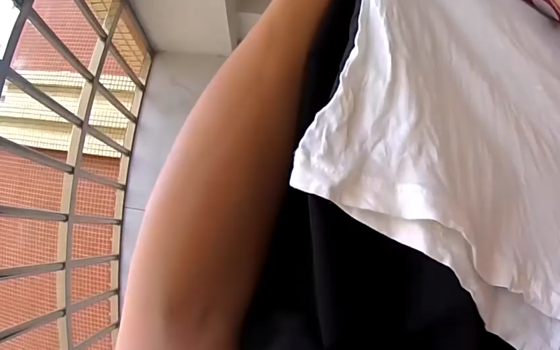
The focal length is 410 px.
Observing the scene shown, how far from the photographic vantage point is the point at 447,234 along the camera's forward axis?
16.1 centimetres

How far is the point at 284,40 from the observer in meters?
0.233

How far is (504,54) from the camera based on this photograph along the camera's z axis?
209 millimetres

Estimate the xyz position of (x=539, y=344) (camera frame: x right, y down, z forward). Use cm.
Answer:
(12.6, 8.9, 16.6)

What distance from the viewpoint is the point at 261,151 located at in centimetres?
21.1

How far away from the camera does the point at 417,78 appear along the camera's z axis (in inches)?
7.28

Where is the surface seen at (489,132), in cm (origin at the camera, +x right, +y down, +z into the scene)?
(10.8, -2.3, 19.4)

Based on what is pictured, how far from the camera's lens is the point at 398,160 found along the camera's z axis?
0.170m

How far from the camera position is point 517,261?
6.76 inches

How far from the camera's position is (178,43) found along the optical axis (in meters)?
1.328

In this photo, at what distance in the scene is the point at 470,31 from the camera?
217 millimetres

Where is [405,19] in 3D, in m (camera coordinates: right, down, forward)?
(0.061, -0.084, 0.201)
